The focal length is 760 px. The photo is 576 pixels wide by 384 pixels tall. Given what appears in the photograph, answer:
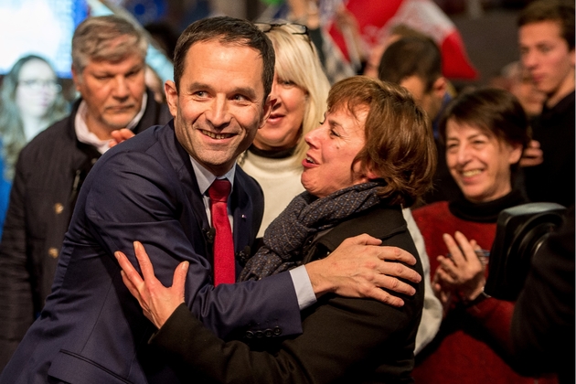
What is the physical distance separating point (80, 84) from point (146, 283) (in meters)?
1.75

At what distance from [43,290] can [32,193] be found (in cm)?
45

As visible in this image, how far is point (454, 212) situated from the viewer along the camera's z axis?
3422mm

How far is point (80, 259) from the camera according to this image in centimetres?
240

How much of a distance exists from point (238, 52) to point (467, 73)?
17.3 ft

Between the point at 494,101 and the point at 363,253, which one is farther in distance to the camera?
the point at 494,101

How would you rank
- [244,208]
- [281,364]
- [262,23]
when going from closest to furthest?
[281,364], [244,208], [262,23]

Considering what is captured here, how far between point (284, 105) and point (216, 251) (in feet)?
3.14

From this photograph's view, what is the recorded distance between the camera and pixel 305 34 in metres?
3.41

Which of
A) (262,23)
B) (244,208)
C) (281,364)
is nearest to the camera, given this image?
(281,364)

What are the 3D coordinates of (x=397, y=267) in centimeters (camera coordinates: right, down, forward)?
(34, 23, 233)

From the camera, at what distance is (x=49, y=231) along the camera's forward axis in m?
3.39

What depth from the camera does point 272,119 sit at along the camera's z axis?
3287mm

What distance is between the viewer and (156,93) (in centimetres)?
456

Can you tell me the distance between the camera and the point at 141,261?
227 cm

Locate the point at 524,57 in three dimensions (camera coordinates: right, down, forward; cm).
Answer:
(152, -87, 487)

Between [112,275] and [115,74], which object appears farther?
[115,74]

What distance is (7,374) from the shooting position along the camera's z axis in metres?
2.48

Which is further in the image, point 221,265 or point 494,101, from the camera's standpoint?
point 494,101

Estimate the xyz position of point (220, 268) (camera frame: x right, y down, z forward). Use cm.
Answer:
(-23, 26, 254)

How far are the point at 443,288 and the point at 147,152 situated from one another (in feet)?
4.77

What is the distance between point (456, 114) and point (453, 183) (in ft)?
1.59

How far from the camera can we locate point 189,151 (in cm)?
249
